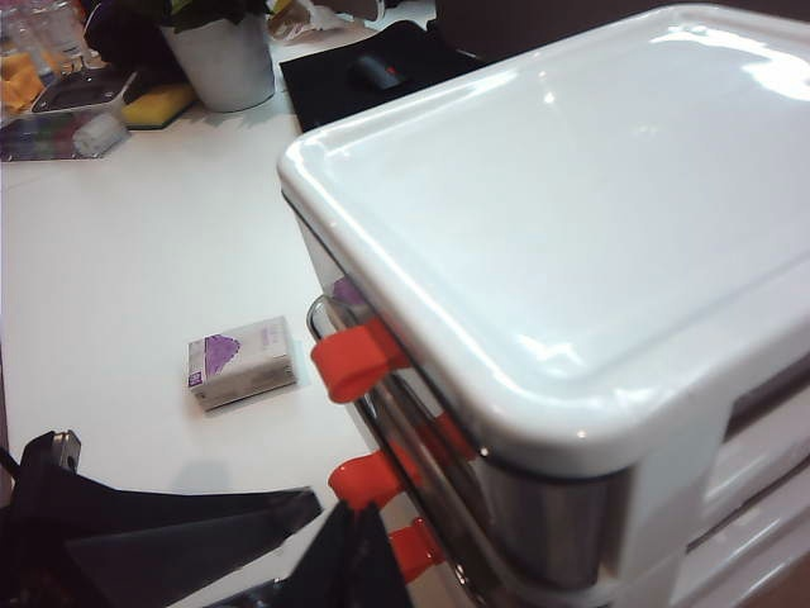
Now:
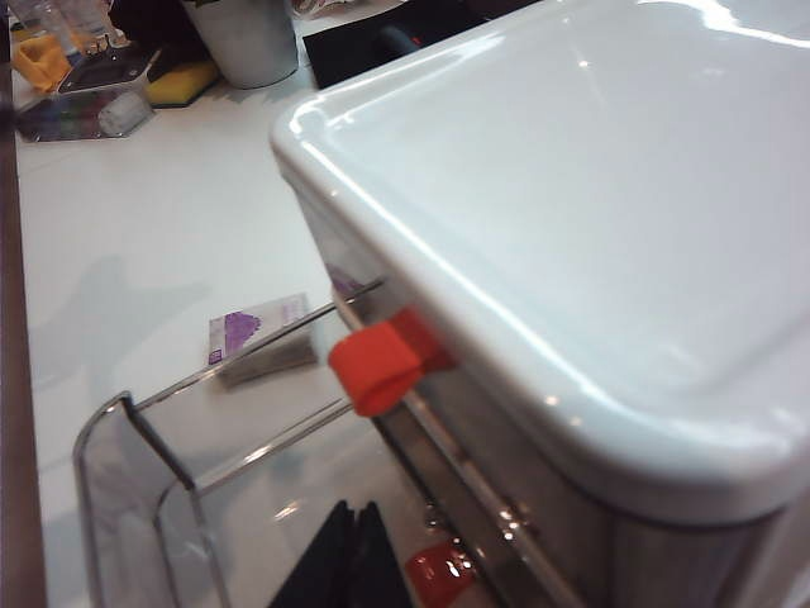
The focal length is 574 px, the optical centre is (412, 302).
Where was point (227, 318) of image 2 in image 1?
[207, 341]
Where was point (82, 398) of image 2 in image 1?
[60, 420]
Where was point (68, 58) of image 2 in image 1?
[42, 78]
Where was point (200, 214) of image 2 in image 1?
[178, 237]
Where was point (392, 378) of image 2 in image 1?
moved
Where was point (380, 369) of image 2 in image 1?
moved
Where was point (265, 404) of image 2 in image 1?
[245, 425]
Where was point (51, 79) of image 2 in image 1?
[23, 98]
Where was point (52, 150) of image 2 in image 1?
[25, 169]
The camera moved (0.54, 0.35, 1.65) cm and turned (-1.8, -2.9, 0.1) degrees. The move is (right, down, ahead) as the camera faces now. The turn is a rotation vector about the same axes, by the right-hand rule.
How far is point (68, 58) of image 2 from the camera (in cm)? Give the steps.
Same point in image 1: (42, 78)
Lens distortion: small
Corrected for the turn = (42, 78) rotated by (1.8, 2.9, -0.1) degrees = (77, 65)
Disparity in x = 77 - 68 = 9 px, too small to triangulate
Depth: about 105.1 cm
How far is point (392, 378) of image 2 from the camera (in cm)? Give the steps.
Same point in image 1: it moved, so can't triangulate
Depth: about 11.1 cm
